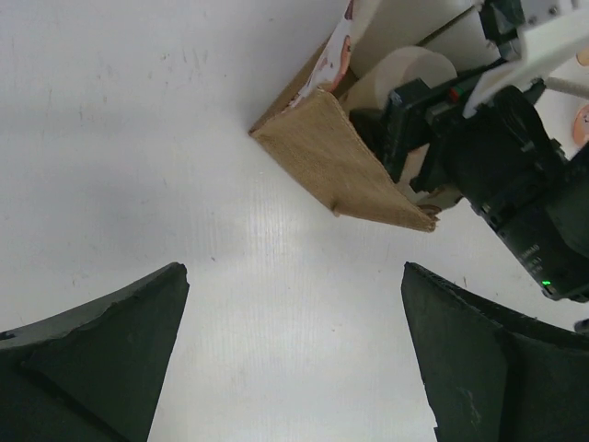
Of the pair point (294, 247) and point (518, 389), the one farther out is point (294, 247).
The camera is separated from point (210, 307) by 37.8 centimetres.
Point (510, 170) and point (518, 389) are 17.0 centimetres apart.
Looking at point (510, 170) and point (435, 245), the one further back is point (435, 245).
